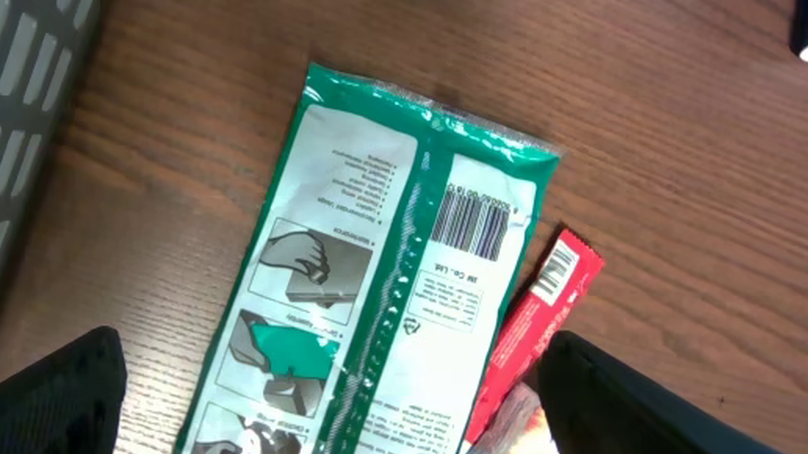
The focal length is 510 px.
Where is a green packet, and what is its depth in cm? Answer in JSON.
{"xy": [351, 346], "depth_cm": 24.8}
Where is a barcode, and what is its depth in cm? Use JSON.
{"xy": [473, 216], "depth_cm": 25.8}
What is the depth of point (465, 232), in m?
0.26
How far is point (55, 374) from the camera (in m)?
0.07
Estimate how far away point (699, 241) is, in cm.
29.7
